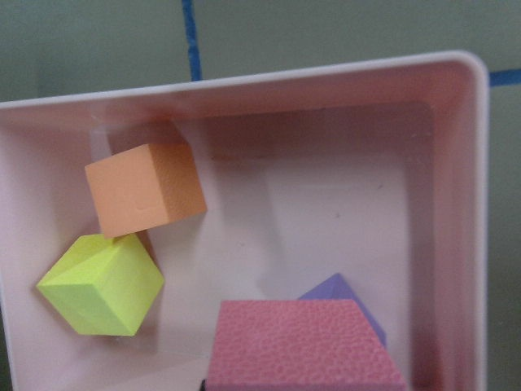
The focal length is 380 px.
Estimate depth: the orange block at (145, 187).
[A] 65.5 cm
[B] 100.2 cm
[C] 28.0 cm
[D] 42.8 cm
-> [C] 28.0 cm
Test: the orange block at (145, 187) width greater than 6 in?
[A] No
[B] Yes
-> [A] No
